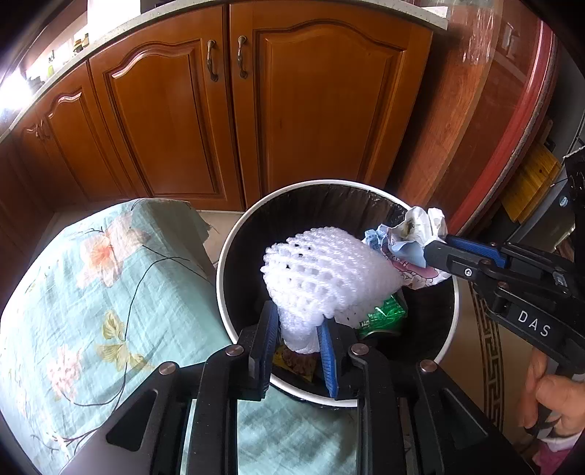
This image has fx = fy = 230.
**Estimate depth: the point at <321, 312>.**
11.0 cm.

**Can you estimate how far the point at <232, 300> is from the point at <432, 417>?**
15.4 cm.

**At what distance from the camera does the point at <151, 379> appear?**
5.8 cm.

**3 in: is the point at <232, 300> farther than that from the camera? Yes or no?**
Yes.

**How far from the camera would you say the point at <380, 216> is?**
25.6 cm.

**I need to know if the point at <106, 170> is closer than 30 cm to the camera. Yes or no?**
No.

